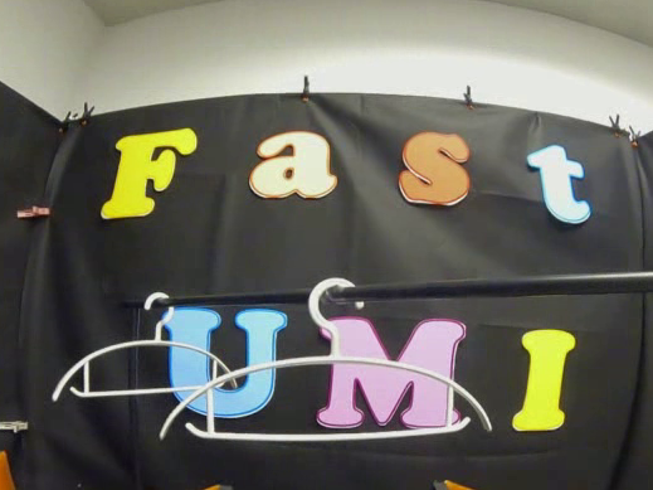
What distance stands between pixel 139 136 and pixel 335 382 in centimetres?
97.4

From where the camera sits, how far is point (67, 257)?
0.97 meters

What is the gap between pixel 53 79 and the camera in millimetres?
1330

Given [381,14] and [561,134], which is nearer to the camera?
[561,134]

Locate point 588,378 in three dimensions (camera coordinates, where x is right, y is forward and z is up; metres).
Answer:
(0.692, 0.841, -0.365)

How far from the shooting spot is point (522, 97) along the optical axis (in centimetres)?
128.4

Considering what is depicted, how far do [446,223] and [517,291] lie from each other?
0.73 meters

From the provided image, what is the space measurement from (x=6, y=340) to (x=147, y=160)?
2.356 feet

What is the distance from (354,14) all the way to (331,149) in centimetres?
102.1

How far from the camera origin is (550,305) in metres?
0.92

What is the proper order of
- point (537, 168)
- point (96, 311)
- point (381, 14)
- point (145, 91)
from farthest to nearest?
1. point (381, 14)
2. point (145, 91)
3. point (537, 168)
4. point (96, 311)

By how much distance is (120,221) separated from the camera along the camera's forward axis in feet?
3.37

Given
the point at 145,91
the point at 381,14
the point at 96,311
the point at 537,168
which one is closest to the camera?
the point at 96,311

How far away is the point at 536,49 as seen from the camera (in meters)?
1.52

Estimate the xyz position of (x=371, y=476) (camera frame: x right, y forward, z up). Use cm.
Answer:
(10.9, 79.6, -61.0)

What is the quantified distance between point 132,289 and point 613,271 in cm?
134.9

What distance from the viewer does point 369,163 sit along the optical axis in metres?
1.10

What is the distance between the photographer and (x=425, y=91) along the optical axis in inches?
50.29

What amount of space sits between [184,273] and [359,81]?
94.0 centimetres

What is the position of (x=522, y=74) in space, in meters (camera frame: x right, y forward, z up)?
(0.784, 1.382, 0.827)

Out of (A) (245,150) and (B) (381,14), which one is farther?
(B) (381,14)

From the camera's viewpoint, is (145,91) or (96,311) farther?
(145,91)

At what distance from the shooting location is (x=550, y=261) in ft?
3.22
